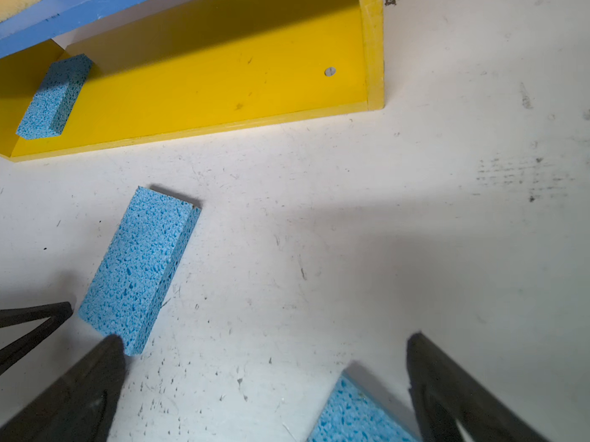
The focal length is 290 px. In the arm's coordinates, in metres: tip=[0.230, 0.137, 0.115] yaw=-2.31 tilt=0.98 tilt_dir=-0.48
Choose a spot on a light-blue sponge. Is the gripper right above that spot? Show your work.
Light-blue sponge: pixel (355, 419)
Where the gripper would land: (326, 346)
Error right in the image ≈ 0.015 m
Error up in the image ≈ -0.033 m
Image right, in the arm's axes = (cos(yaw), sin(yaw)) = (cos(-2.31), sin(-2.31)) = (-0.674, -0.739)
Image up, in the arm's axes = (-sin(yaw), cos(yaw)) = (0.739, -0.674)
Move = error right × image right + error up × image up = 0.015 × (-0.674, -0.739) + (-0.033) × (0.739, -0.674) = (-0.034, 0.011) m
New position = tip + move = (0.230, 0.137) + (-0.034, 0.011) = (0.196, 0.148) m
Length of the move = √((-0.034)² + 0.011²) = 0.036 m
Lined up (within 0.02 m)? 0.036 ≥ 0.02, so no
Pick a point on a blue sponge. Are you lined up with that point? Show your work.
Blue sponge: pixel (127, 290)
Where the gripper would land: (326, 346)
Error right in the image ≈ -0.165 m
Error up in the image ≈ 0.038 m
Image right, in the arm's axes = (cos(yaw), sin(yaw)) = (cos(-2.31), sin(-2.31)) = (-0.674, -0.739)
Image up, in the arm's axes = (-sin(yaw), cos(yaw)) = (0.739, -0.674)
Move = error right × image right + error up × image up = -0.165 × (-0.674, -0.739) + 0.038 × (0.739, -0.674) = (0.139, 0.096) m
New position = tip + move = (0.230, 0.137) + (0.139, 0.096) = (0.369, 0.233) m
Length of the move = √(0.139² + 0.096²) = 0.169 m
Lined up (within 0.02 m)? 0.169 ≥ 0.02, so no
